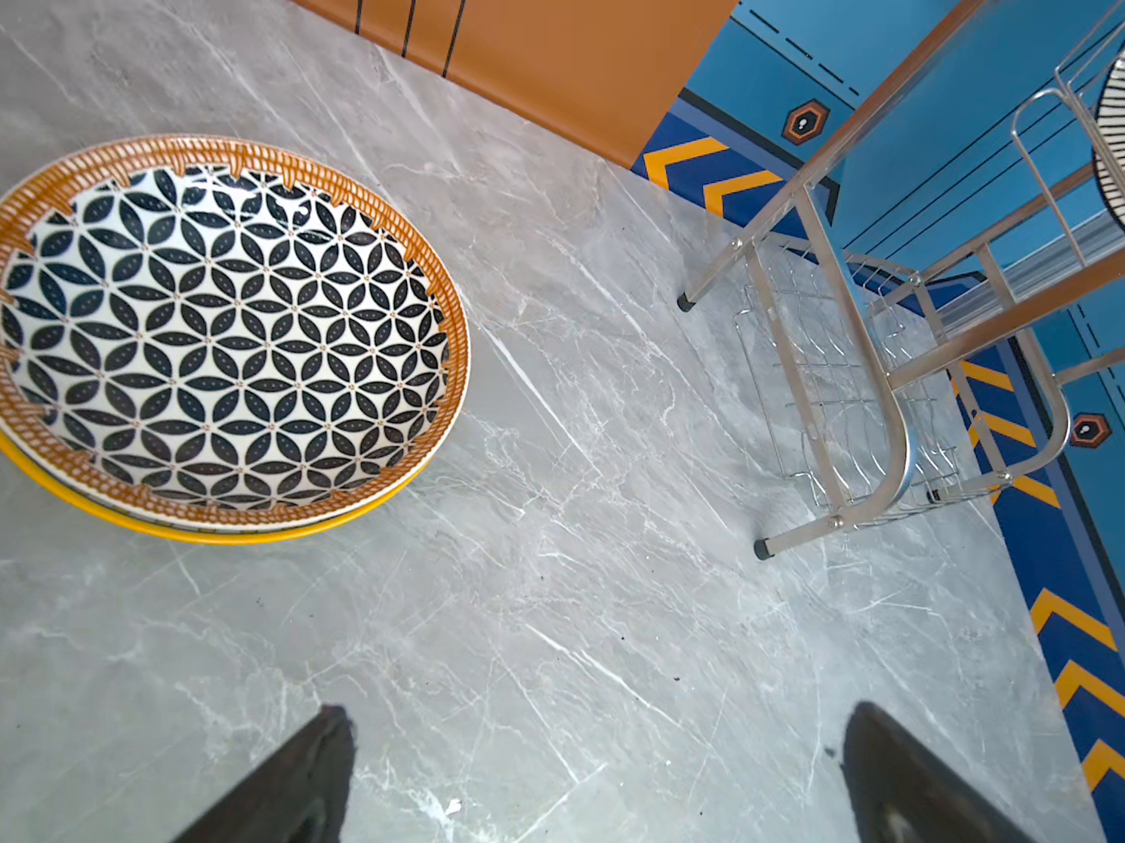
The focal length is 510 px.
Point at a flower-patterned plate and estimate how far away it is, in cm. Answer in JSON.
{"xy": [210, 337], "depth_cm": 26.5}
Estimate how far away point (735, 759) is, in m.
0.35
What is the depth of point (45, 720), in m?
0.20
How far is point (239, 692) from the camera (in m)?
0.23
